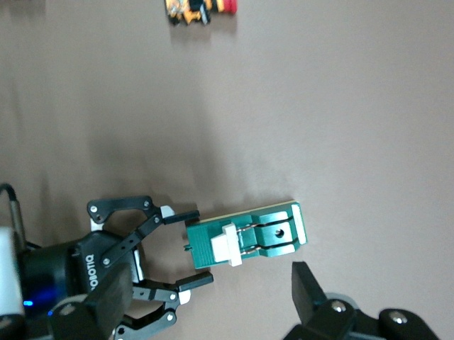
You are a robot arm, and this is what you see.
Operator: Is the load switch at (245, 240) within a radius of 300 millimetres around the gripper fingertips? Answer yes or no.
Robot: yes
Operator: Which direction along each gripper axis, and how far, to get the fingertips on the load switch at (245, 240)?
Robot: right 28 millimetres, down 23 millimetres, forward 110 millimetres
